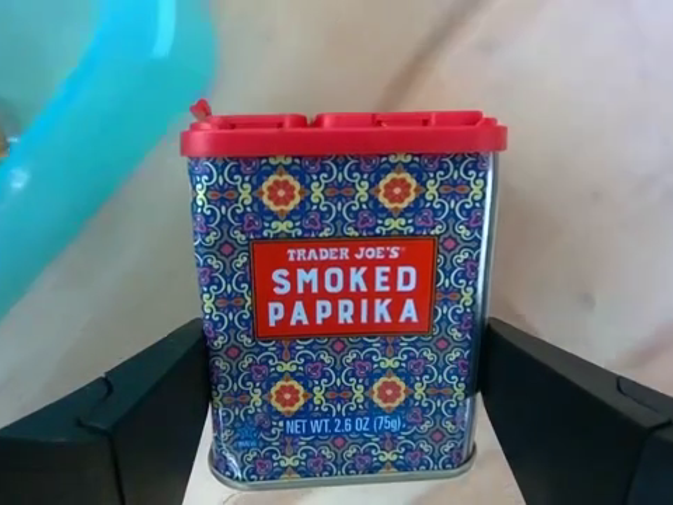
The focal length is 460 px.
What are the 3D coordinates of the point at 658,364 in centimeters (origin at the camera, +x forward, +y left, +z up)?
(13.3, -9.0, -3.2)

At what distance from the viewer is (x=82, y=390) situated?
67 millimetres

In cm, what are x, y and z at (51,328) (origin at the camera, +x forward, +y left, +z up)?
(16.6, 10.9, -2.9)

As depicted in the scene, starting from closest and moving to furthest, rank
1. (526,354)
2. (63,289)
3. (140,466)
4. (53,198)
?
(140,466), (526,354), (53,198), (63,289)

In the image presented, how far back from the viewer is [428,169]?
86mm

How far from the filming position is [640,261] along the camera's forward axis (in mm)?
126

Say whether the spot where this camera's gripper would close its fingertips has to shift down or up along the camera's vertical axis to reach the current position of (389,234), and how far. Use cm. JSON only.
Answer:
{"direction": "up", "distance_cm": 2.3}

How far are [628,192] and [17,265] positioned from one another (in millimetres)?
184

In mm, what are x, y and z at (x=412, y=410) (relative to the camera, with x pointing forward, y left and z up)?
(97, -16, -34)

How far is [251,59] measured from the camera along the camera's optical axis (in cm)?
12.7

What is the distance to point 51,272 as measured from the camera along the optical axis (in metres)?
0.158

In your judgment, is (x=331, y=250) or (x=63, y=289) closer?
(x=331, y=250)

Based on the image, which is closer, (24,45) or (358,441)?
(358,441)

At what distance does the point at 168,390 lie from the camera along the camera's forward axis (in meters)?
0.074

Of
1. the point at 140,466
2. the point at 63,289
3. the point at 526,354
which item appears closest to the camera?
the point at 140,466

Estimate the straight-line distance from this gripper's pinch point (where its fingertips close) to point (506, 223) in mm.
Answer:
56

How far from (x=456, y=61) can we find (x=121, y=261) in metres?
0.122

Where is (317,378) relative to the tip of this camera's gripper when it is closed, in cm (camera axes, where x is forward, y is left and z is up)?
(-1.6, 0.6, -0.6)

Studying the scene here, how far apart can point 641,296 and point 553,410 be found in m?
0.070

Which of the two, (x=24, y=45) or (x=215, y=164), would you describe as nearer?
(x=215, y=164)

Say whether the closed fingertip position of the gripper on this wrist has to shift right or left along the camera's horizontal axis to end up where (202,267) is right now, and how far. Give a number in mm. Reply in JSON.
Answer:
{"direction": "left", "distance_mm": 28}

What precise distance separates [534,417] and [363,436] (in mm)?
35

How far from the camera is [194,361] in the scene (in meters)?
0.086

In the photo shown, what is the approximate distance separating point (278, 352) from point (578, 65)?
100mm

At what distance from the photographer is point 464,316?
3.68 inches

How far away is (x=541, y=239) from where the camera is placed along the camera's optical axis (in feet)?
0.422

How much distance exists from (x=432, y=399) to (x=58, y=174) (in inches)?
4.41
